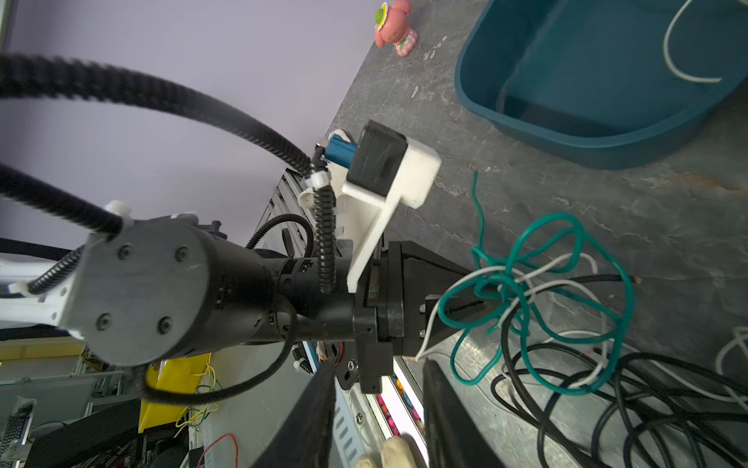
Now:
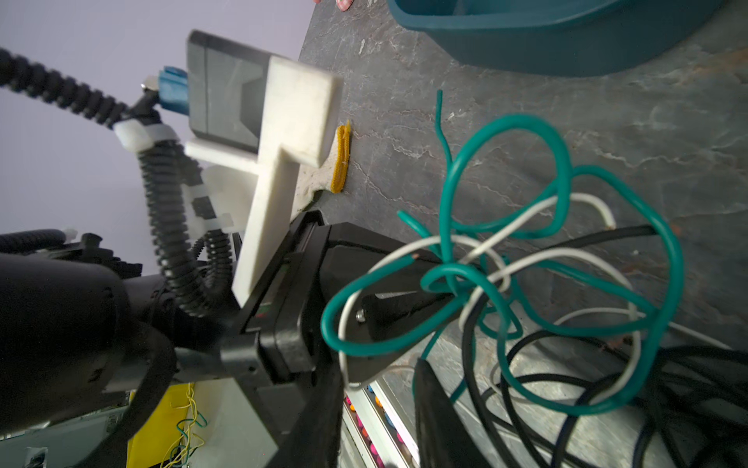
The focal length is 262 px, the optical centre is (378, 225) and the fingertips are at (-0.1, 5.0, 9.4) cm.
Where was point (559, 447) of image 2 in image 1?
[546, 414]
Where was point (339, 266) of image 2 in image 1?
[415, 272]
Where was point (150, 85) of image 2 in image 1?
[322, 148]
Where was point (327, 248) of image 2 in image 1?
[403, 259]
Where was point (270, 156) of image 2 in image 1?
[394, 200]
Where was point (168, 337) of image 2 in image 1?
[293, 306]
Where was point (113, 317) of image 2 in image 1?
[269, 288]
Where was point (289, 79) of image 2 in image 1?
[416, 159]
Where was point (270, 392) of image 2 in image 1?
[373, 347]
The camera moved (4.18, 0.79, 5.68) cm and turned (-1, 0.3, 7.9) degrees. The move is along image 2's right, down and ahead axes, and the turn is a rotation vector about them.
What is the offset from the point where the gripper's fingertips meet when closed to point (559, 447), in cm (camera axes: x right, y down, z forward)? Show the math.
In image 1: (546, 414)
Lens distortion: small
Corrected for the turn = (546, 414) rotated by (1, -0.3, -7.9) degrees = (566, 382)
Disparity in y = 382 - 447 = -65 px
Pixels from centre = 382 - 225 = 157 px
Depth = (focal length * move down - pixels from centre * move ahead) / disparity = (262 * 0.79 - 157 * 5.68) / (-65) = (206.98 - 891.76) / (-65) = -684.78 / (-65) = 10.5 cm
Right of the camera: about 7.3 cm
Down from the camera: about 8.4 cm
Offset = (right, down, depth) - fingertips = (7.3, 8.4, 10.5) - (-0.1, 5.0, 9.4) = (7.4, 3.4, 1.1) cm
Between the fingers? no
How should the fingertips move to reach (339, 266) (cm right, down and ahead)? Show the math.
In image 1: (415, 272)
Lens distortion: small
Corrected for the turn = (415, 272) rotated by (1, -0.3, -7.9) degrees = (419, 262)
Disparity in x = 419 - 339 = 80 px
Pixels from centre = 419 - 378 = 41 px
Depth = (focal length * move right - pixels from centre * move ahead) / disparity = (262 * 4.18 - 41 * 5.68) / 80 = (1095.16 - 232.88) / 80 = 862.28 / 80 = 10.8 cm
Right of the camera = (x - centre x) * depth / focal length = (339 - 378) * 10.8 / 262 = -1.6 cm
Down from the camera = (y - centre y) * depth / focal length = (266 - 225) * 10.8 / 262 = 1.7 cm
Offset = (right, down, depth) - fingertips = (-1.6, 1.7, 10.8) - (-0.1, 5.0, 9.4) = (-1.5, -3.3, 1.4) cm
Between the fingers? no
